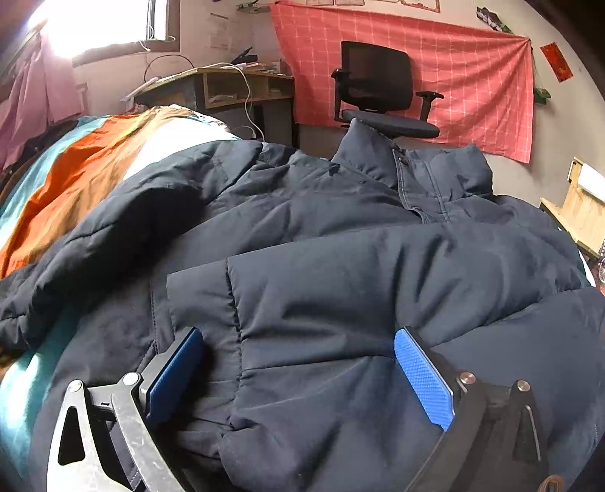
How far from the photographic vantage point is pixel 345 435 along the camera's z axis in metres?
0.073

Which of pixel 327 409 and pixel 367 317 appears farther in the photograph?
pixel 367 317

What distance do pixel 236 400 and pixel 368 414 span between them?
58mm

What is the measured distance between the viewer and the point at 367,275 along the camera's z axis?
12.5 cm

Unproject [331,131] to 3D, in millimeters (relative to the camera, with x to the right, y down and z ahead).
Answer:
(228, -947, 1460)

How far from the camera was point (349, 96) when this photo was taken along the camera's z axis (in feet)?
3.555

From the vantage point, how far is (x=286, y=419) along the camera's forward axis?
0.261ft

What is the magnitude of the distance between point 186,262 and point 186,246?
0.015 m

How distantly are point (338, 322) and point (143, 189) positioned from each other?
0.162m

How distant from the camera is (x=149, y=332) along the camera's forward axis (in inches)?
4.40

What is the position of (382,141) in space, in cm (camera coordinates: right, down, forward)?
(12.0, -17.7, 28.6)

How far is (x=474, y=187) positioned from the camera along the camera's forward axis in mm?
237

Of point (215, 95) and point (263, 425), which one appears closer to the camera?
point (263, 425)

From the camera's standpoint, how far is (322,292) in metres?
0.116

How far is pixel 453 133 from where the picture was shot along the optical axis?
1134 millimetres

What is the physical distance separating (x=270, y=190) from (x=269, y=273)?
0.111 m

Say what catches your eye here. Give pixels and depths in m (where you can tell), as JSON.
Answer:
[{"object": "black office chair", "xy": [378, 87], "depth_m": 1.006}, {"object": "red checked cloth", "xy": [472, 76]}]

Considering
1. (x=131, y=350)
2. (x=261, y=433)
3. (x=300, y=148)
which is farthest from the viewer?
(x=300, y=148)
